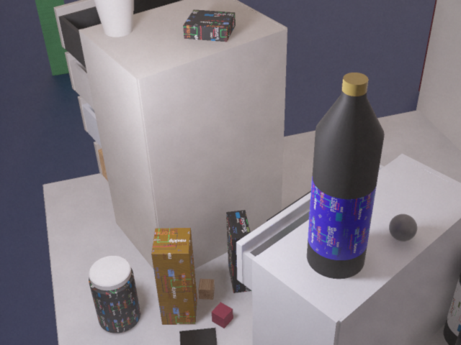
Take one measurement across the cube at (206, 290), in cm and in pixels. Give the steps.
True span ≈ 4.0 cm
Opposite edges: (206, 279), (206, 298)
Apparent span = 298 - 279 = 19 px
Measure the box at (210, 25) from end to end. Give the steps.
True span ≈ 9.2 cm
Opposite edges: (184, 23), (233, 27)
Apparent span = √((233 - 184)² + (27 - 23)²) = 49 px
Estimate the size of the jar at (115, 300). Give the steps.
True span ≈ 15.9 cm
Opposite edges: (107, 257), (122, 332)
Apparent span = √((122 - 107)² + (332 - 257)²) = 76 px
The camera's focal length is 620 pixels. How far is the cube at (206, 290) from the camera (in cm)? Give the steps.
Depth = focal length · true span / apparent span = 620 · 4.0 / 19 = 130.5 cm
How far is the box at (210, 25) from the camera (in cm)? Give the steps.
Depth = focal length · true span / apparent span = 620 · 9.2 / 49 = 116.4 cm
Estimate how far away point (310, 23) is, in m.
4.007
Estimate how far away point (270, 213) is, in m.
1.434
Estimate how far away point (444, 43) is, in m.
1.665
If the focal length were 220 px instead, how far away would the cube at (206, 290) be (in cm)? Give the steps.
Depth = focal length · true span / apparent span = 220 · 4.0 / 19 = 46.3 cm
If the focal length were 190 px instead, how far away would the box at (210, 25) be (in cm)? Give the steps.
Depth = focal length · true span / apparent span = 190 · 9.2 / 49 = 35.7 cm
